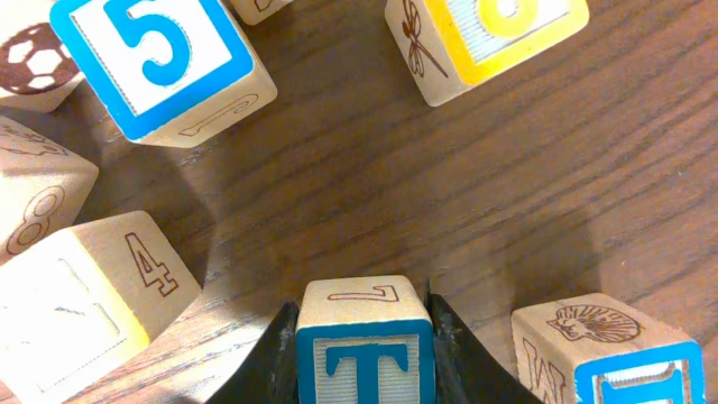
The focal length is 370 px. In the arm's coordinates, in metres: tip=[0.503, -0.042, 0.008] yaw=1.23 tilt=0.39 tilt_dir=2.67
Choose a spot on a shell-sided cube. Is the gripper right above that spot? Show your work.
Shell-sided cube: at (611, 348)
Spot straight below the gripper: (354, 334)
Gap right in the image ≈ 0.060 m
Gap up in the image ≈ 0.001 m
Image right, in the arm's axes = (cos(yaw), sin(yaw)) = (cos(1.23), sin(1.23)) = (0.334, 0.942)
Image up, in the arm's axes = (-sin(yaw), cos(yaw)) = (-0.942, 0.334)
Move = gap right * image right + gap up * image up = 0.060 * (0.334, 0.942) + 0.001 * (-0.942, 0.334) = (0.019, 0.057) m
Goal = tip + move = (0.503, -0.042) + (0.019, 0.057) = (0.522, 0.015) m
Length of the move = sqrt(0.019^2 + 0.057^2) = 0.060 m
Lined up (within 0.02 m)? 0.060 >= 0.02, so no
